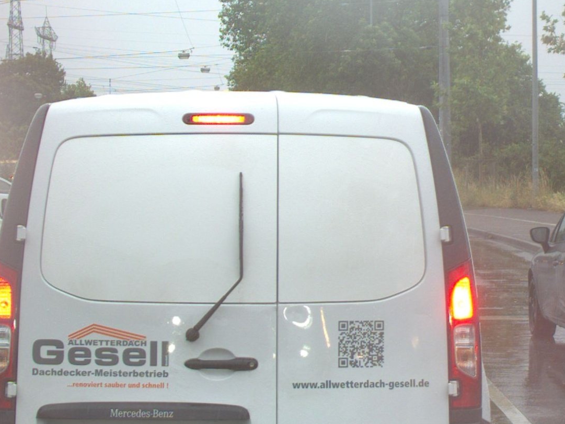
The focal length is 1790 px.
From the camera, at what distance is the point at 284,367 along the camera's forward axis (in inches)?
226

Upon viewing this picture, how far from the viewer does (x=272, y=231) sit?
227 inches

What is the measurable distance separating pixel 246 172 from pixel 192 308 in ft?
1.54

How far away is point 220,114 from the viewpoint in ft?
19.2

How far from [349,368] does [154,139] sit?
3.19ft

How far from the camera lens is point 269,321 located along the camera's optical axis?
5.77 metres

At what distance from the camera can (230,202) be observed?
5809mm

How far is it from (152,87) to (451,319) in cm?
122

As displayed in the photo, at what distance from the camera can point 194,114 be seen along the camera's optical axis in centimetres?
586

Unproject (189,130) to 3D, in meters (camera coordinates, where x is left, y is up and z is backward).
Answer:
(0.30, 0.26, -5.86)

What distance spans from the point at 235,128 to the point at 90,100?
479mm

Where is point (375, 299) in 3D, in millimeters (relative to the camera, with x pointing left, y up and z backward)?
(-300, -283, -5790)

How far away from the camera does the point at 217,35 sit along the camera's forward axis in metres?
5.72

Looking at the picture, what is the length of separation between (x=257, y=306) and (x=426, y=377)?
60 centimetres

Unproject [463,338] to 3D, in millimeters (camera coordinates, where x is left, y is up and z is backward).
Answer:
(-592, -411, -5834)

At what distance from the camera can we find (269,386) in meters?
5.74

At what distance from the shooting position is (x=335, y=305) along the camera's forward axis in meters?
5.78

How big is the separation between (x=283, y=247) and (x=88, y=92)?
2.61 feet
